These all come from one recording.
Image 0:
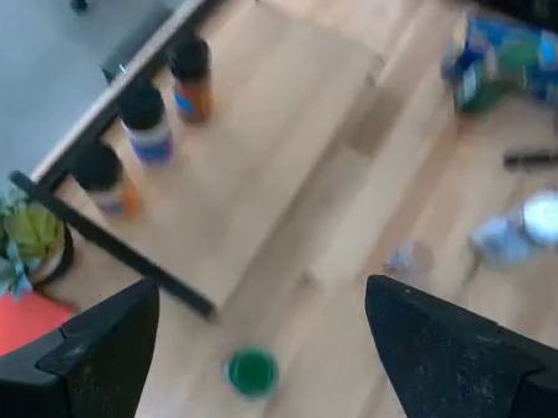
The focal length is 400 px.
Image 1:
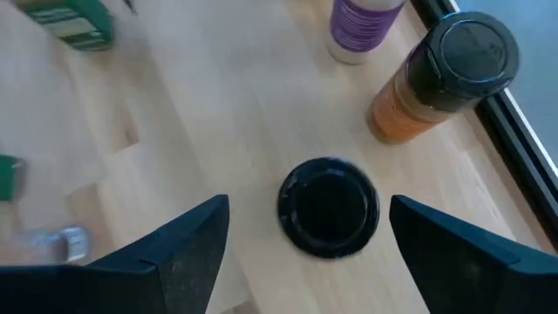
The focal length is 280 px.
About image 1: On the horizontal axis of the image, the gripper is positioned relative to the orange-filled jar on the left.
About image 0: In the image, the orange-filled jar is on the left.
